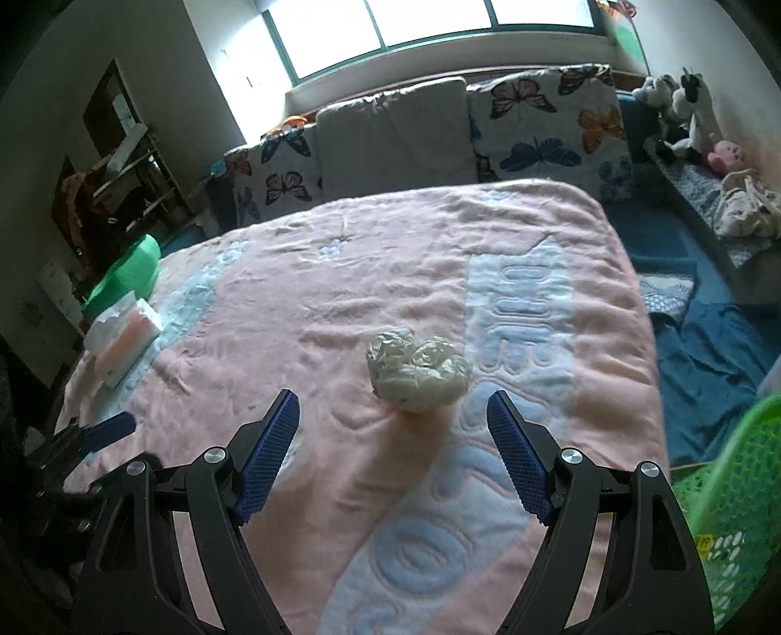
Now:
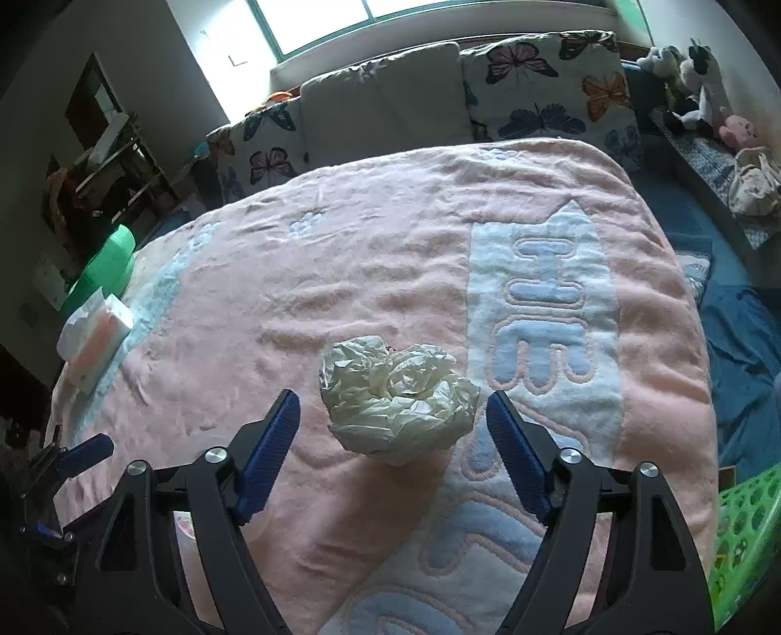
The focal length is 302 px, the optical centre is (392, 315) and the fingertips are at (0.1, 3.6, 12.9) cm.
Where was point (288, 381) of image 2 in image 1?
[329, 369]
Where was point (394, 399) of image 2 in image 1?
[418, 367]
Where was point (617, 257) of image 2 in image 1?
[580, 280]
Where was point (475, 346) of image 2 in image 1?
[469, 342]
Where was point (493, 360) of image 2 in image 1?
[482, 352]
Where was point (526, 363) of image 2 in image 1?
[506, 354]
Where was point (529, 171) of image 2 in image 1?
[518, 211]
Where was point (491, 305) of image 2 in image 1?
[482, 314]
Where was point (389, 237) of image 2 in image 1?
[406, 264]
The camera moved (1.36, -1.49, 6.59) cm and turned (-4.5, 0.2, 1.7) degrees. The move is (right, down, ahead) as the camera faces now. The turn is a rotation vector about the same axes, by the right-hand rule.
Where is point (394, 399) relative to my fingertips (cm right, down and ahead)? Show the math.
Match in image 1: (418, 367)
Lens distortion: small
Without the rotation = (418, 367) rotated by (4.5, -0.2, -1.7) degrees = (418, 342)
Shift in y = 342 - 399 = -57 px
Pixels from centre = 342 - 315 = 27 px
Depth = (focal length · move down - pixels from centre · move ahead) / shift = (302 · (-1.49) - 27 · 6.59) / (-57) = (-449.98 - 177.93) / (-57) = -627.91 / (-57) = 11.0 cm
Right of the camera = (x - centre x) · depth / focal length = (394 - 392) · 11.0 / 302 = 0.1 cm
Down from the camera = (y - centre y) · depth / focal length = (399 - 315) · 11.0 / 302 = 3.1 cm
From the fingertips = (right, down, depth) - fingertips = (0.1, 3.1, 11.0) - (0.1, 3.6, 12.9) = (0.0, -0.5, -1.9) cm
Between the fingers? yes
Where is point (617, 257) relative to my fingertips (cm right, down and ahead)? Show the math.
Match in image 1: (580, 280)
Lens distortion: too large to triangulate
Depth by eye ≈ 15.2 cm
Right of the camera ≈ 14.5 cm
Down from the camera ≈ -3.7 cm
From the fingertips = (right, down, depth) - fingertips = (14.5, -3.7, 15.2) - (0.1, 3.6, 12.9) = (14.4, -7.3, 2.3) cm
Between the fingers? no
